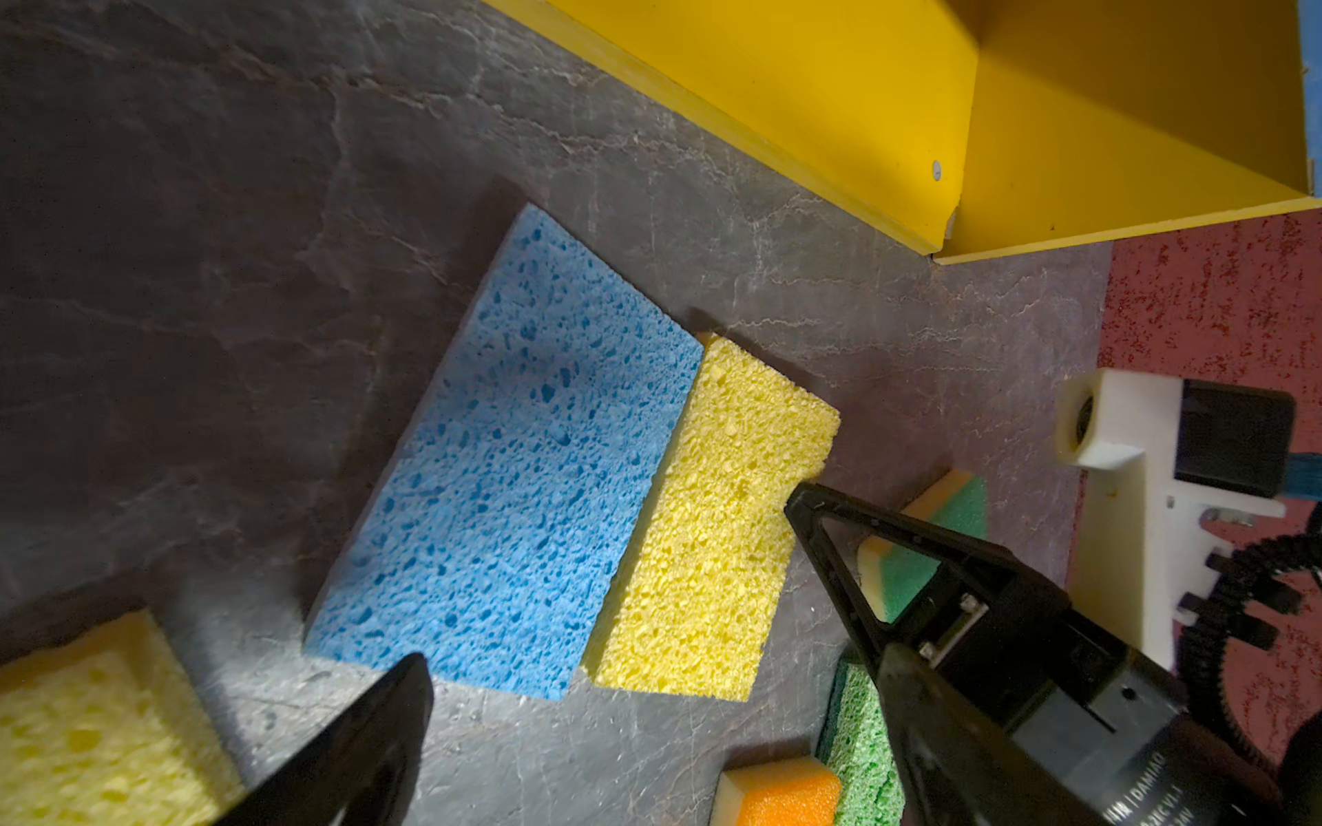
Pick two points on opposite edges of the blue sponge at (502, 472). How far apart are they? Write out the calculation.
Real size ~ 7.5 cm
Endpoints: (410, 424), (629, 538)
Apparent size = sqrt((629 - 410)**2 + (538 - 424)**2) = 247 px
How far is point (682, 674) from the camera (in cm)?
17.2
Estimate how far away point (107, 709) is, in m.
0.088
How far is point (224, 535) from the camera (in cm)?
10.8
